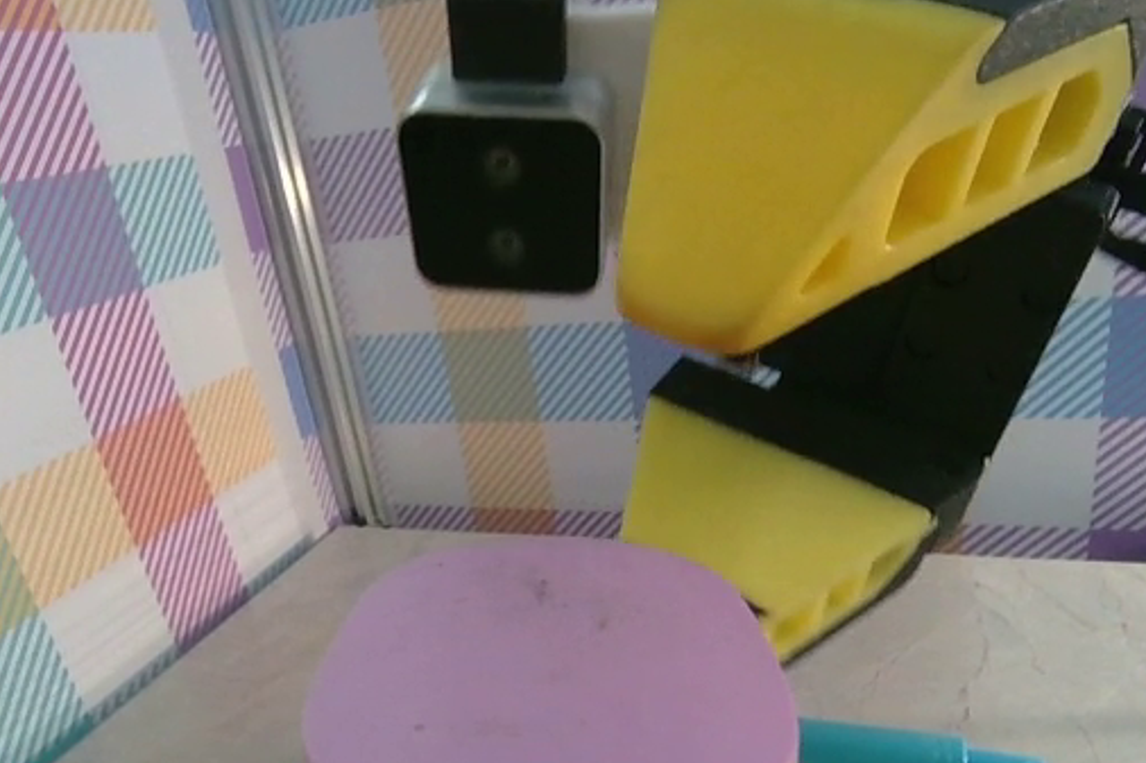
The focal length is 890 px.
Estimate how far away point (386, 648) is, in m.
0.07
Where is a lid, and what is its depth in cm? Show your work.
Location: (551, 721)
Opposite edges: (306, 750), (796, 750)
Size in pixels = 796 - 306 = 490 px
Physical size ≈ 3.5 cm
Distance = focal length · physical size / size in pixels = 890 · 3.5 / 490 = 6.4 cm
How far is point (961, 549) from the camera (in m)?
0.71
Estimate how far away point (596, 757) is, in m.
0.06
